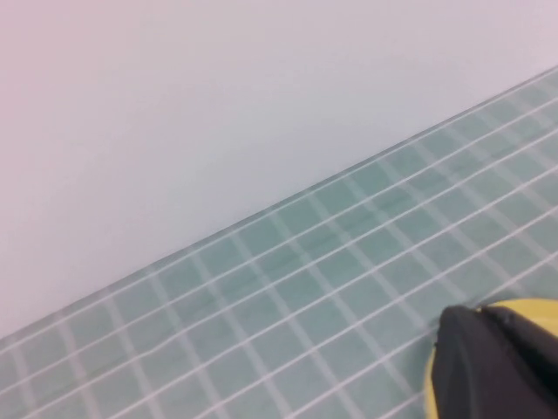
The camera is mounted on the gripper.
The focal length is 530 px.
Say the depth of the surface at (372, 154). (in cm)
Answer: 64.1 cm
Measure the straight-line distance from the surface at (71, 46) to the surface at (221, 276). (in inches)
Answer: 10.8 in
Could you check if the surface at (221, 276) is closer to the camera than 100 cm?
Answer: yes
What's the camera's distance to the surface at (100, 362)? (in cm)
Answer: 51.1 cm
